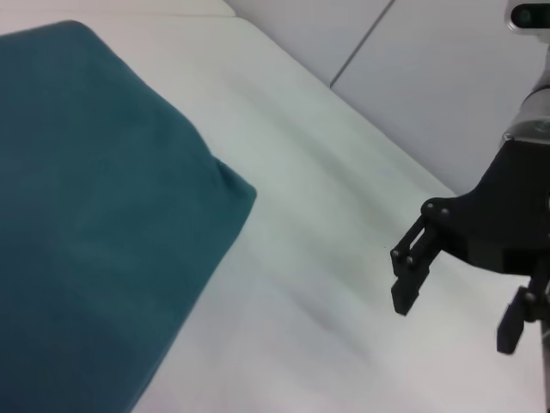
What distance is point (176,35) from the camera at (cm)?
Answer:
63.1 centimeters
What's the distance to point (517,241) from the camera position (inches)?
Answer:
11.7 inches
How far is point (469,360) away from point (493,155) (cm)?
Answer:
40.3 centimeters
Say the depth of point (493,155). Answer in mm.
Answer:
768 millimeters
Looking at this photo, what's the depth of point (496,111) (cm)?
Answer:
75.1 centimeters
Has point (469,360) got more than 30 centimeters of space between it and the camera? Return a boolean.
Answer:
True
